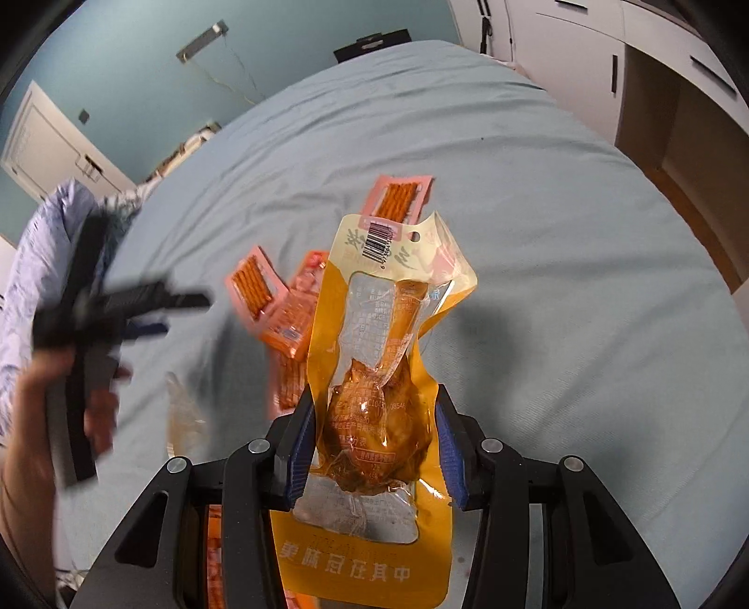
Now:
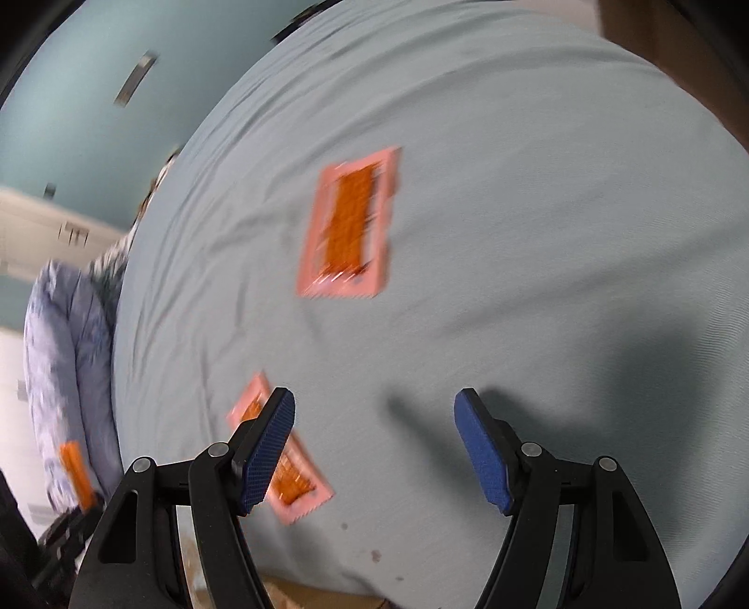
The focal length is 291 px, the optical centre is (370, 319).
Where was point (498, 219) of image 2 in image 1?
[488, 229]
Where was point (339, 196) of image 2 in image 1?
[388, 196]
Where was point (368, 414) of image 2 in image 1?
hidden
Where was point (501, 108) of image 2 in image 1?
[507, 170]
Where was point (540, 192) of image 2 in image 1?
[516, 220]
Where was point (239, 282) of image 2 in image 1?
[285, 236]
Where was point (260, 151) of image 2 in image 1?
[323, 148]
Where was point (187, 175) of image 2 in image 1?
[233, 147]
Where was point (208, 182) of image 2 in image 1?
[261, 158]
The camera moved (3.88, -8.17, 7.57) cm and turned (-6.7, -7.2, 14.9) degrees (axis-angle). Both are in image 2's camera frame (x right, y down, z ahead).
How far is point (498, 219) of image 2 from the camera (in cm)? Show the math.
Match in image 1: (488, 229)
Lens distortion: too large to triangulate
Estimated depth: about 13.4 cm
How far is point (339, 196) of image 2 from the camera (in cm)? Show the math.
Match in image 1: (388, 196)
Lens distortion: too large to triangulate
Estimated depth: about 20.2 cm
